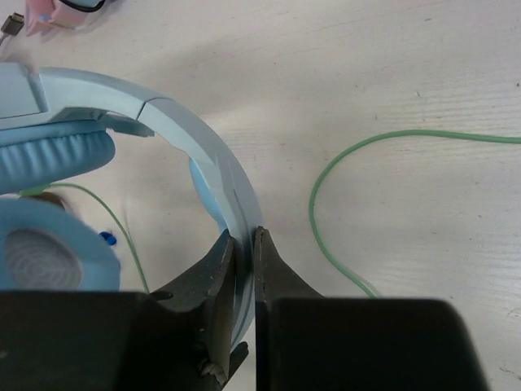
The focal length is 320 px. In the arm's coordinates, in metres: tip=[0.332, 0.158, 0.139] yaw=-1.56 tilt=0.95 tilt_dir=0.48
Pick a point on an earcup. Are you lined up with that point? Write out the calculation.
Earcup: at (50, 152)
Where the gripper would land if it went straight down: (337, 212)
Gap right in the picture ≈ -0.037 m
Gap up in the picture ≈ 0.035 m
Picture right, in the arm's axes = (cos(yaw), sin(yaw)) = (cos(-1.56), sin(-1.56)) = (0.011, -1.000)
Picture up, in the arm's axes = (-sin(yaw), cos(yaw)) = (1.000, 0.011)
Move = gap right × picture right + gap up × picture up = -0.037 × (0.011, -1.000) + 0.035 × (1.000, 0.011) = (0.035, 0.037) m
New position = tip + move = (0.332, 0.158) + (0.035, 0.037) = (0.367, 0.195) m
Length of the move = √(0.035² + 0.037²) = 0.051 m
Lined up (within 0.02 m)? 0.051 ≥ 0.02, so no
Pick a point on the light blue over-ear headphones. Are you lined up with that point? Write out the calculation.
Light blue over-ear headphones: at (57, 112)
Where the gripper would land if it went straight down: (337, 212)
Gap right in the picture ≈ -0.032 m
Gap up in the picture ≈ 0.048 m
Picture right, in the arm's axes = (cos(yaw), sin(yaw)) = (cos(-1.56), sin(-1.56)) = (0.011, -1.000)
Picture up, in the arm's axes = (-sin(yaw), cos(yaw)) = (1.000, 0.011)
Move = gap right × picture right + gap up × picture up = -0.032 × (0.011, -1.000) + 0.048 × (1.000, 0.011) = (0.048, 0.033) m
New position = tip + move = (0.332, 0.158) + (0.048, 0.033) = (0.380, 0.191) m
Length of the move = √(0.048² + 0.033²) = 0.058 m
Lined up (within 0.02 m)? 0.058 ≥ 0.02, so no
